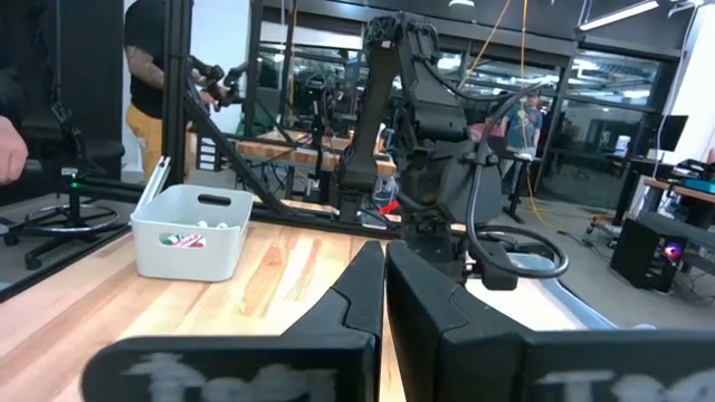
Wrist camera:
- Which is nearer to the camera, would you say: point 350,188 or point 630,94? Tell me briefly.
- Point 350,188 is in front.
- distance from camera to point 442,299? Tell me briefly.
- Estimated at 0.07 m.
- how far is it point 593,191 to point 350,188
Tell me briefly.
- My estimate is 4.78 m.
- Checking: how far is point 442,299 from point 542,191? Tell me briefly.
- I'd say 5.05 m.
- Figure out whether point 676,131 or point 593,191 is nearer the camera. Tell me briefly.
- Point 676,131 is closer.
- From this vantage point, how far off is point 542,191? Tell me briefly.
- About 4.55 m from the camera.
